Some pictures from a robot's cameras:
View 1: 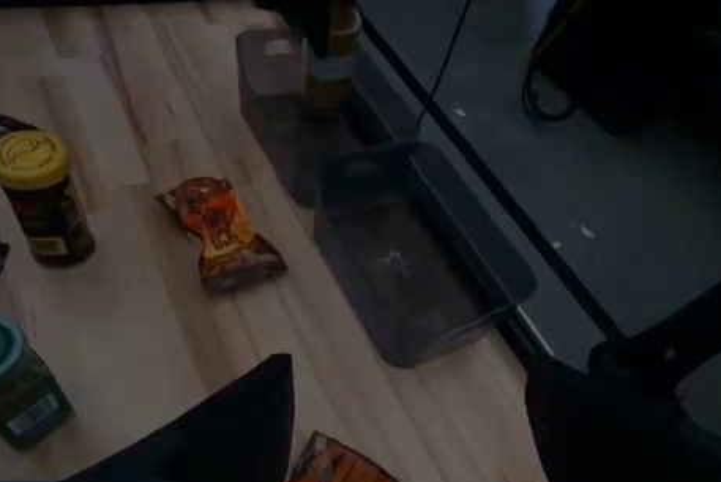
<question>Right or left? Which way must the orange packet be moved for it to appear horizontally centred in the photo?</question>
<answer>right</answer>
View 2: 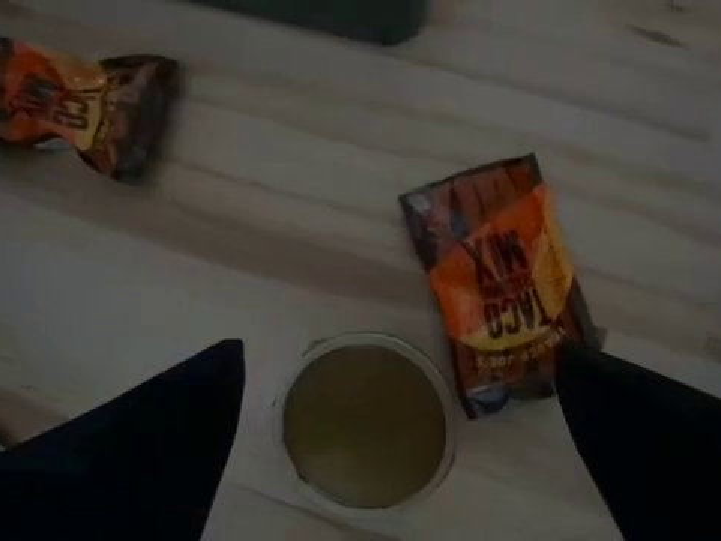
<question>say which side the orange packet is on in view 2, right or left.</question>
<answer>right</answer>
